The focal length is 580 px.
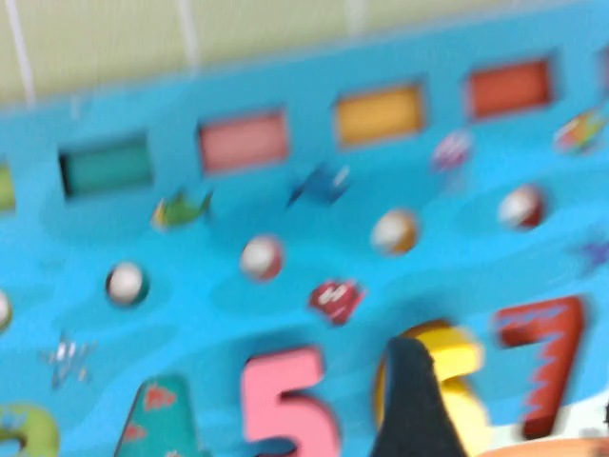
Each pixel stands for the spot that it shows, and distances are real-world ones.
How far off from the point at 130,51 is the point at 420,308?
117mm

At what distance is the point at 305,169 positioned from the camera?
172 millimetres

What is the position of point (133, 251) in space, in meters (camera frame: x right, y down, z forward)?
(-0.051, 0.005, 0.173)

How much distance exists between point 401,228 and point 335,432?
6.3 centimetres

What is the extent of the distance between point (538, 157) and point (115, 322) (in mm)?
135

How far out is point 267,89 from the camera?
0.170 metres

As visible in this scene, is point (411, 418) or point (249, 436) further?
point (249, 436)

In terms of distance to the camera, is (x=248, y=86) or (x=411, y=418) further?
(x=248, y=86)

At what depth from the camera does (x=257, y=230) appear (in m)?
0.173

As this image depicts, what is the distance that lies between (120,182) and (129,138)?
14 millimetres

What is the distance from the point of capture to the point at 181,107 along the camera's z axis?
0.170 metres

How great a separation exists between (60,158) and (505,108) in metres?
0.134

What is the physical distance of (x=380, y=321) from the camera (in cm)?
17.4

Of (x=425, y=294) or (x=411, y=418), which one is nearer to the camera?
(x=411, y=418)

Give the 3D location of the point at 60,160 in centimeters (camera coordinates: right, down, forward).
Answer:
(-7.4, -2.2, 17.5)

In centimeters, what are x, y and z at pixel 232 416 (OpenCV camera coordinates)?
(-2.2, 5.5, 17.5)

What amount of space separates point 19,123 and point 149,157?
0.125 feet

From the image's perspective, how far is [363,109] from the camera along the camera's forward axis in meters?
0.174

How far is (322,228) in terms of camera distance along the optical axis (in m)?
0.173

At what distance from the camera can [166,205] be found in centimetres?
17.2

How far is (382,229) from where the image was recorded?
175 millimetres
